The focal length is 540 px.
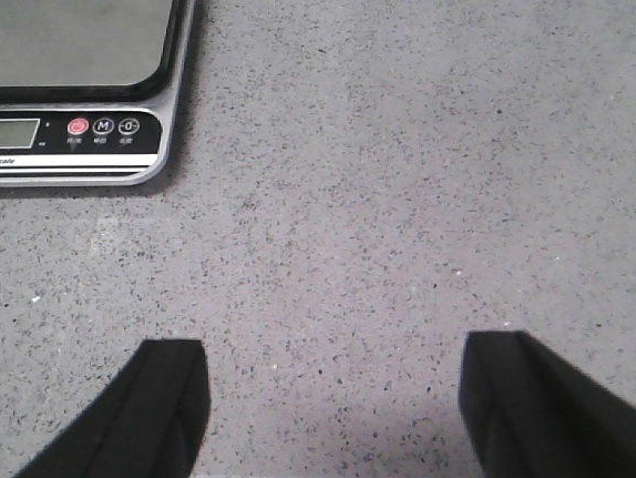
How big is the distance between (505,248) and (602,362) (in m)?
0.072

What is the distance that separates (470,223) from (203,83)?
0.646 ft

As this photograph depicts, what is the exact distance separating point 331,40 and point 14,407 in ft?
0.966

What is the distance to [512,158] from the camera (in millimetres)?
329

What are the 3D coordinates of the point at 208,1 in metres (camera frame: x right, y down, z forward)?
(-0.082, -0.178, 0.408)

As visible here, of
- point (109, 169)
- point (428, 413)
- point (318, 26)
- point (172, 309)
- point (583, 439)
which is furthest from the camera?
point (318, 26)

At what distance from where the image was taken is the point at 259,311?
0.282 meters

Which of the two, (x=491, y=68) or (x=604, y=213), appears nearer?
(x=604, y=213)

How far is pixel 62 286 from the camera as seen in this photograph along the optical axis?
0.291 meters

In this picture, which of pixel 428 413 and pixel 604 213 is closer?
pixel 428 413

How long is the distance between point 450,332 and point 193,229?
15.0 cm

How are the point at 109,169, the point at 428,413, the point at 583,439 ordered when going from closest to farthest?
the point at 583,439 < the point at 428,413 < the point at 109,169

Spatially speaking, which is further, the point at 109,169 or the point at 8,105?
the point at 8,105

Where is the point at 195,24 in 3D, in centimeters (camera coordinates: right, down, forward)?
(-8.9, -15.5, 39.5)

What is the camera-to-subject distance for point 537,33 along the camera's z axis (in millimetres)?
385

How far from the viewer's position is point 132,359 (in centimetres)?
9.6

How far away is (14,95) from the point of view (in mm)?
321

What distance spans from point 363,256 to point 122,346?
0.431 feet

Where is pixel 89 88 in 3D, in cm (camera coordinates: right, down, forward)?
(-13.2, -8.7, 31.7)

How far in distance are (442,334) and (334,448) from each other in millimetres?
77

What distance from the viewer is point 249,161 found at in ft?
1.086

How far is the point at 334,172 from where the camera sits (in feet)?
1.070

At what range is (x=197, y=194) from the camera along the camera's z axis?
0.319 m
